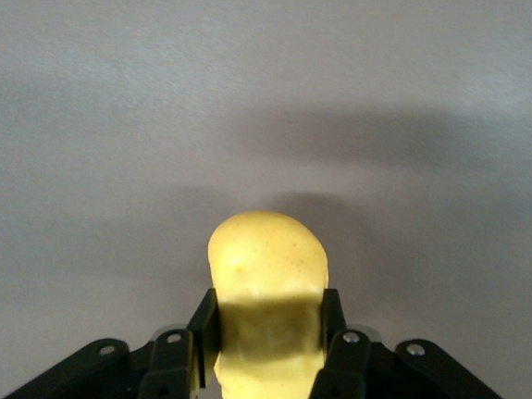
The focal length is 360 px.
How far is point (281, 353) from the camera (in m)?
0.133
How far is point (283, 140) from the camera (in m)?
0.201
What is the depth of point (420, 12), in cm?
18.8
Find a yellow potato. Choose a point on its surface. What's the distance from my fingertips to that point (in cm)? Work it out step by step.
Where the fingertips would meet: at (272, 323), depth ≈ 16.4 cm
Yellow potato: at (268, 262), depth ≈ 13.1 cm
Forward = object depth - fingertip depth = 13.1 - 16.4 = -3.3 cm
Right of the fingertips ≈ 0.1 cm
Down from the fingertips ≈ -3.5 cm
Distance = sqrt(forward^2 + right^2 + down^2) = sqrt((-3.3)^2 + 0.1^2 + (-3.5)^2) = 4.8 cm
